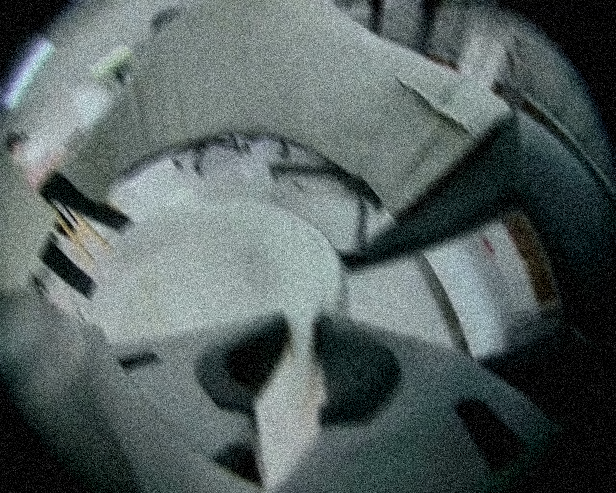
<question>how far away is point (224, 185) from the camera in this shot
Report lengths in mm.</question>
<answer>It's 883 mm away.</answer>
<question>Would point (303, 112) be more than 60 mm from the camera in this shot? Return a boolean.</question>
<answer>true</answer>
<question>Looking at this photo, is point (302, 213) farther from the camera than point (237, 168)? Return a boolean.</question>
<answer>false</answer>
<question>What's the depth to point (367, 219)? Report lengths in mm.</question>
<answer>Roughly 730 mm.</answer>
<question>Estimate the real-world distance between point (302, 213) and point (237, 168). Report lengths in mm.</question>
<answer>It comes to 672 mm.</answer>
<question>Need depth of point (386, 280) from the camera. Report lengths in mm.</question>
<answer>I'd say 653 mm.</answer>
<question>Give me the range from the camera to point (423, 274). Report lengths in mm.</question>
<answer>663 mm, roughly.</answer>
